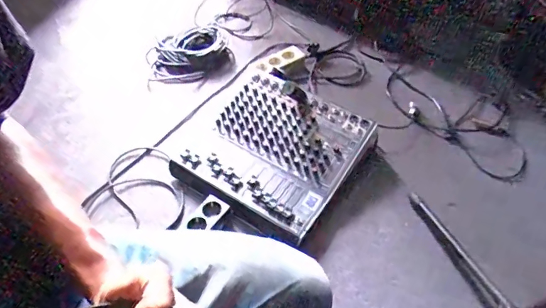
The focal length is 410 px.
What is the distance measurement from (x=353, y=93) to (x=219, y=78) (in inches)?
13.85

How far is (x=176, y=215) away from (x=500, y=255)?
0.675 metres

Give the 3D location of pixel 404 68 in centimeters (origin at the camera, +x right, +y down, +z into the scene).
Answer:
(34.9, -22.6, 109.1)

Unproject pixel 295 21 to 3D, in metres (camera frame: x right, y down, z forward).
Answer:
(0.067, -0.398, 1.237)

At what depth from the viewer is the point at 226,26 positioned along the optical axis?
1216mm

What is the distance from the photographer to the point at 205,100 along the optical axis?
39.51 inches

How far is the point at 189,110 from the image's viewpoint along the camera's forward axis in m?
1.032

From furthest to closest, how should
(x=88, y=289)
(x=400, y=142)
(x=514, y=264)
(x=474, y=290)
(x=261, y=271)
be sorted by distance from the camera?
(x=400, y=142) > (x=514, y=264) > (x=474, y=290) > (x=261, y=271) > (x=88, y=289)

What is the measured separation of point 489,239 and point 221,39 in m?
0.826

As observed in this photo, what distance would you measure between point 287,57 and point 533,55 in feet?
2.053

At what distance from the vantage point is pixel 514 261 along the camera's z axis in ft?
2.714

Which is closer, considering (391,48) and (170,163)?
(170,163)

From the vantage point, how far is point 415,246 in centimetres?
78.6

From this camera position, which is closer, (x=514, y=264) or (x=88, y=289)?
(x=88, y=289)

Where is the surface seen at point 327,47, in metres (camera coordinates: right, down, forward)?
(0.158, -0.309, 1.191)

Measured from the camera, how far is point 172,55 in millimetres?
1106

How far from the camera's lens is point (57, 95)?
1.087 metres

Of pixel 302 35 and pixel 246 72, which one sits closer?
pixel 246 72

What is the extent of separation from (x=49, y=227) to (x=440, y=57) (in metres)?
1.020

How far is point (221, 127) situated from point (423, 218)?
469mm

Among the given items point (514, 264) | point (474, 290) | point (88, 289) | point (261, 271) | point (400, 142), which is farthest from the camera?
point (400, 142)

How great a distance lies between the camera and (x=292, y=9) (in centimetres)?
123.0

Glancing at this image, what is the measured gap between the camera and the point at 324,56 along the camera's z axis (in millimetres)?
1177
